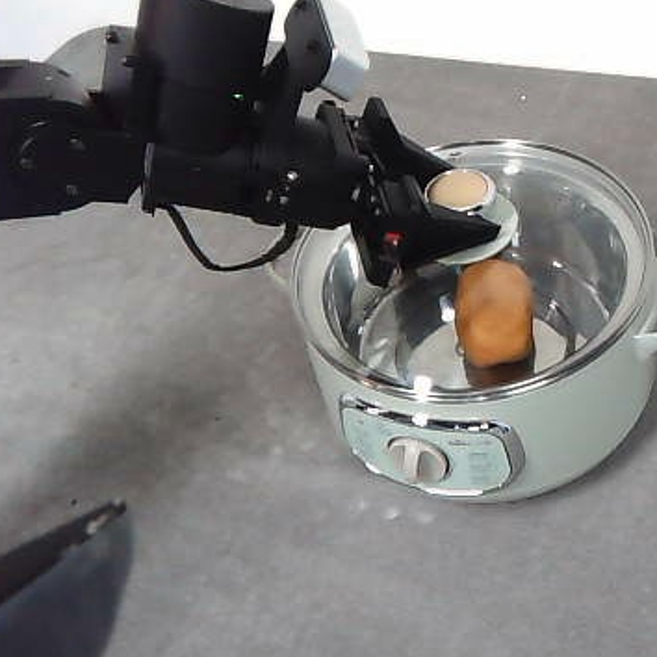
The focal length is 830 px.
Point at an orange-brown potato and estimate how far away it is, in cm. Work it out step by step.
Pixel: (494, 316)
Edges: (455, 313), (533, 313)
Size in pixels = 533 - 455 = 78 px
Actual size: about 5.4 cm
Distance = focal length * actual size / size in pixels = 830 * 5.4 / 78 = 57.5 cm
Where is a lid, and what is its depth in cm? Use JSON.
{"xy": [581, 229], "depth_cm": 58.8}
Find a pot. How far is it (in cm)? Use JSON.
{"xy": [574, 424], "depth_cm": 51.3}
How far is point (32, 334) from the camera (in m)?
0.756
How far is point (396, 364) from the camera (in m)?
0.640
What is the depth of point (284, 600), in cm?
56.2
